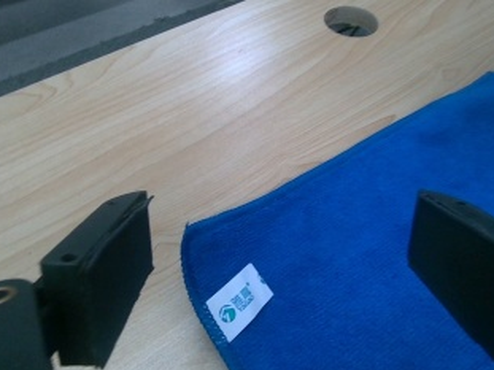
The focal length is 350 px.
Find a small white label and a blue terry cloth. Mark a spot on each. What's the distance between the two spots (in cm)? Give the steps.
Small white label: at (237, 302), depth ≈ 16.3 cm
Blue terry cloth: at (353, 323), depth ≈ 17.0 cm
Gap in the image plane ≈ 5.9 cm
Depth gap = 17.0 - 16.3 = 0.7 cm
Straight-line distance = √(gap in the image plane² + depth gap²) = √(5.9² + 0.7²) = 5.9 cm
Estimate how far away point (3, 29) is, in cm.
129.4
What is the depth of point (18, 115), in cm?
24.9
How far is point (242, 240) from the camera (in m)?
0.19
